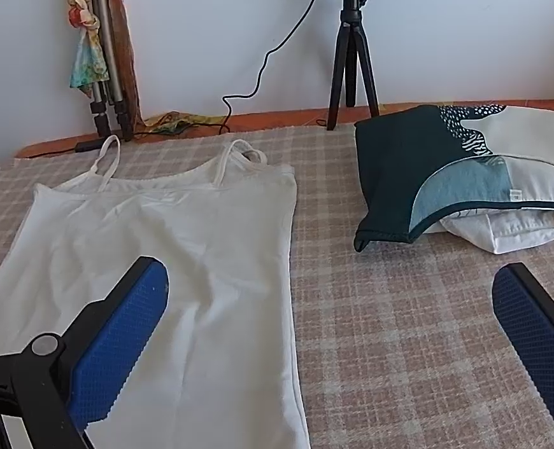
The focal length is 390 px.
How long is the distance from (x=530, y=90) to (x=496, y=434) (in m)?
0.657

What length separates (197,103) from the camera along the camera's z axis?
65.8 cm

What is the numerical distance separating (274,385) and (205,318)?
0.279 ft

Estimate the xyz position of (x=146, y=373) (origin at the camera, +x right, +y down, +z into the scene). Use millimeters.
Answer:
(-103, 120, 281)

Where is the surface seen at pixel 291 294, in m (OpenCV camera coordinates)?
(0.011, 0.061, 0.338)

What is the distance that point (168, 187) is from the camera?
493 mm

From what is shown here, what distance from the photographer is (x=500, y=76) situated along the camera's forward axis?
0.593 meters

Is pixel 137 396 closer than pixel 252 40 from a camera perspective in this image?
Yes

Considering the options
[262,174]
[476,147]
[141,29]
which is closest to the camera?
[476,147]

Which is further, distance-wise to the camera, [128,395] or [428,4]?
[428,4]

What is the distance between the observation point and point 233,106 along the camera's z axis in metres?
0.658

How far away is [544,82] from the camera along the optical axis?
590mm

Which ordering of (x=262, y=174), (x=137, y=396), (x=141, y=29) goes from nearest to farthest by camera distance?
(x=137, y=396) → (x=262, y=174) → (x=141, y=29)

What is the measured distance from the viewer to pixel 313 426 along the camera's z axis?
0.792ft

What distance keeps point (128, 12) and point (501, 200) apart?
0.613m

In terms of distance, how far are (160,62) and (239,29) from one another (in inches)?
5.88

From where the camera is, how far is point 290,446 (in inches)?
8.68

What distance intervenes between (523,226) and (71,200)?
1.793 ft

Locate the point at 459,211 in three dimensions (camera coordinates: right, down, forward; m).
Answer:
(0.165, -0.008, 0.332)

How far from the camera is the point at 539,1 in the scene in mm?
493

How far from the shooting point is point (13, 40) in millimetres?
578

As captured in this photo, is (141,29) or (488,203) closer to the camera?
(488,203)

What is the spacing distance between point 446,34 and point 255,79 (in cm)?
33.7
